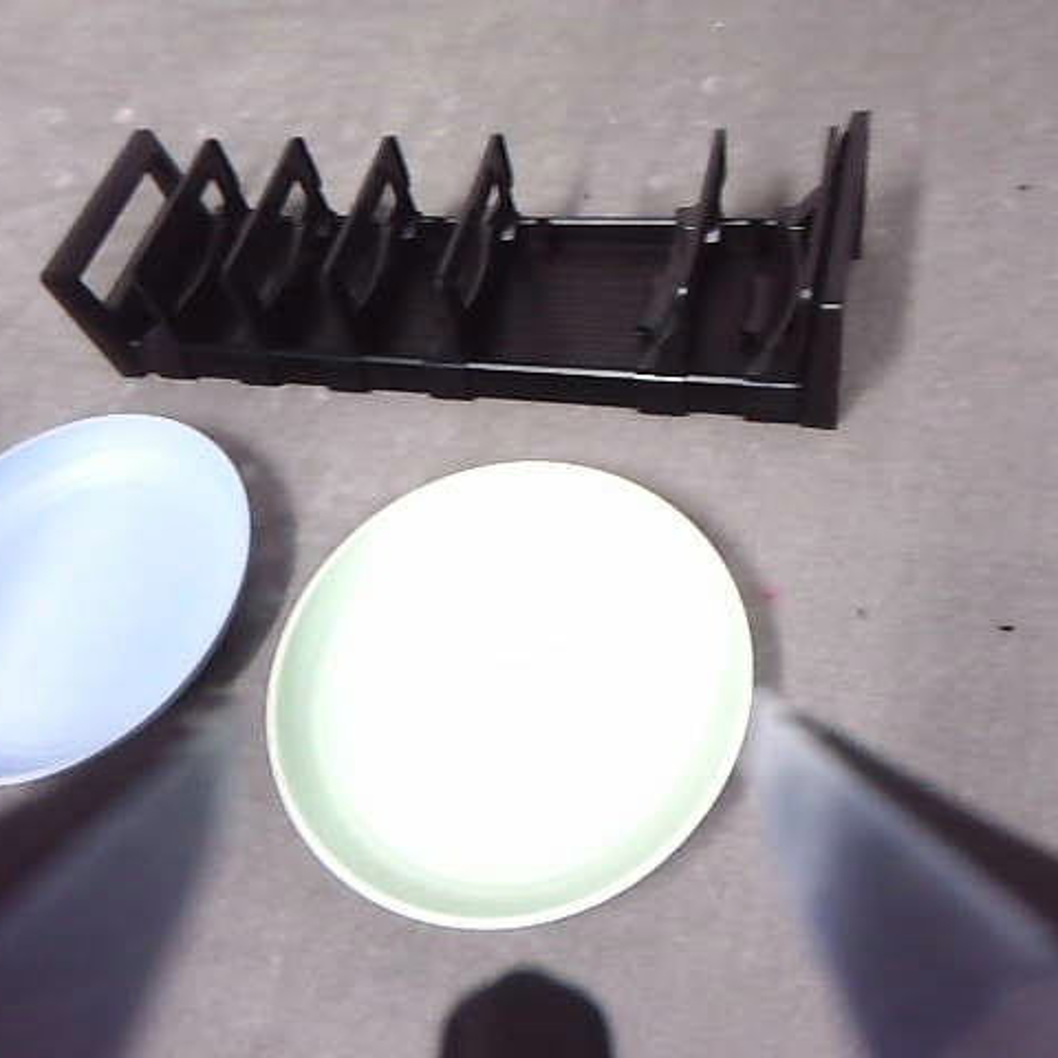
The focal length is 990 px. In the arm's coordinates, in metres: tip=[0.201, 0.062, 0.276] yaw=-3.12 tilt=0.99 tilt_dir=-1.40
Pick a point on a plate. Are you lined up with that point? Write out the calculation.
Plate: pixel (508, 715)
Where the gripper would land if lowered straight down: (679, 1054)
Error right in the image ~ -0.059 m
Error up in the image ~ 0.125 m
Image right, in the arm's axes = (cos(yaw), sin(yaw)) = (cos(-3.12), sin(-3.12)) = (-1.000, -0.022)
Image up, in the arm's axes = (-sin(yaw), cos(yaw)) = (0.022, -1.000)
Move = error right * image right + error up * image up = -0.059 * (-1.000, -0.022) + 0.125 * (0.022, -1.000) = (0.062, -0.124) m
Target = tip + move = (0.201, 0.062) + (0.062, -0.124) = (0.263, -0.062) m
Distance to move = sqrt(0.062**2 + (-0.124)**2) = 0.139 m
Lined up (within 0.02 m)? 0.139 >= 0.02, so no
